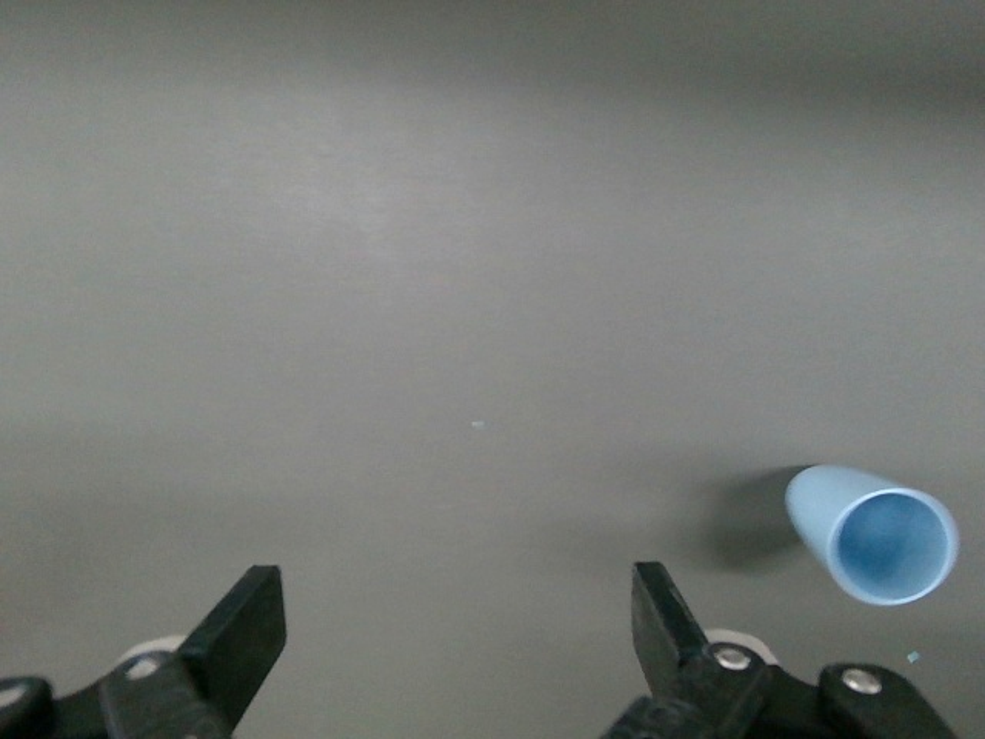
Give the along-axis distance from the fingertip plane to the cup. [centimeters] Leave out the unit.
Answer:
25.5
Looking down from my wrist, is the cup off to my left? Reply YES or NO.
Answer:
NO.
